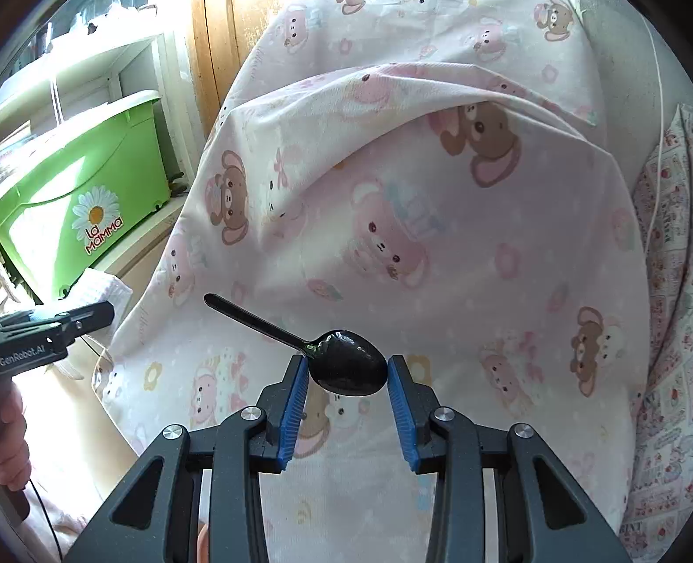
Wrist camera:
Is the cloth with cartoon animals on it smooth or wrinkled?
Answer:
Wrinkled
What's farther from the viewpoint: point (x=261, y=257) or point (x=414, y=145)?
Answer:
Looks like point (x=261, y=257).
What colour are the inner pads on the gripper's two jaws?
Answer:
Blue
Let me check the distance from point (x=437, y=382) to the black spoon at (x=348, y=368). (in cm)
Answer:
Around 12.2 centimeters, point to point.
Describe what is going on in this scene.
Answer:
A gripper with two dark jaws is at the bottom of the view, with a shiny black spoon between its blue pads. Behind it is a pale cloth printed with pink and brown cartoon animals. On the left, a green container with a daisy picture sits by a window, and a hand holds another gripper device with a piece of white material at its tip.
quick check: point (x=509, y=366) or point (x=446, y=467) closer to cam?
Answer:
Closer: point (x=446, y=467)
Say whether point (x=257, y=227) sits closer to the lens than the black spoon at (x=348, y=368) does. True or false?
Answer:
False.
